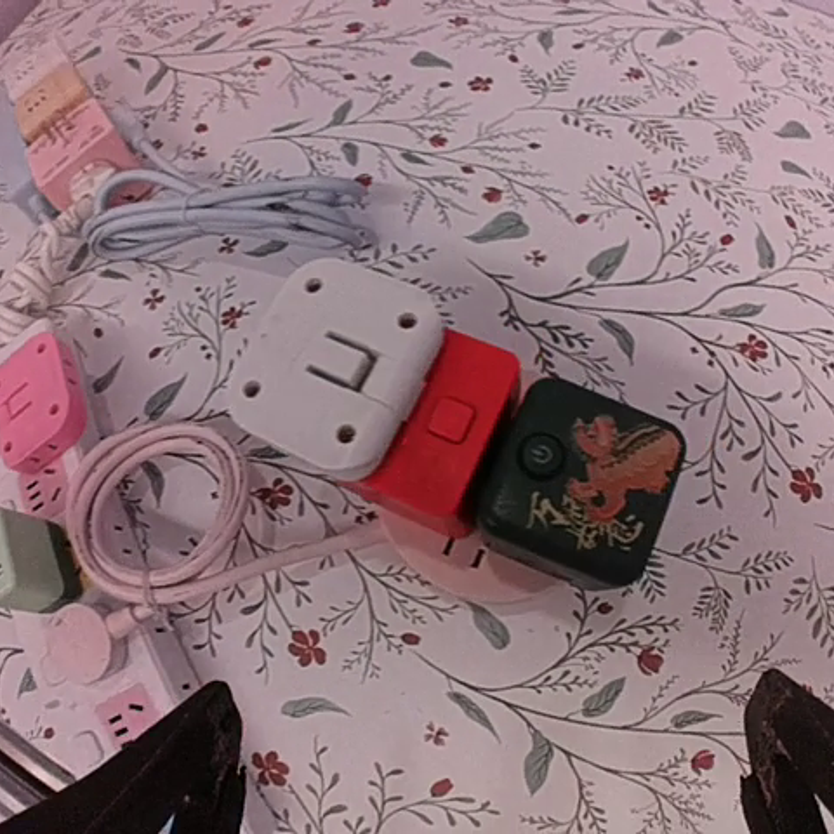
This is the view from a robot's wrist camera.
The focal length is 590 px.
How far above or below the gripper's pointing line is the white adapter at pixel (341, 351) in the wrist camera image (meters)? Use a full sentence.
The vertical component of the white adapter at pixel (341, 351)'s offset from the gripper axis, in the wrist image, is 0.030 m up.
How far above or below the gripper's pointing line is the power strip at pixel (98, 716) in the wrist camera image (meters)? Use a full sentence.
The vertical component of the power strip at pixel (98, 716)'s offset from the gripper axis, in the wrist image, is 0.124 m down.
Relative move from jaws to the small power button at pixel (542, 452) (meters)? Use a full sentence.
For the tool tip to get to the small power button at pixel (542, 452), move it 0.017 m to the right, 0.001 m up and 0.097 m forward.
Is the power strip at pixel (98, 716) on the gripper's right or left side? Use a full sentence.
Relative to the end effector, the power strip at pixel (98, 716) falls on the left.
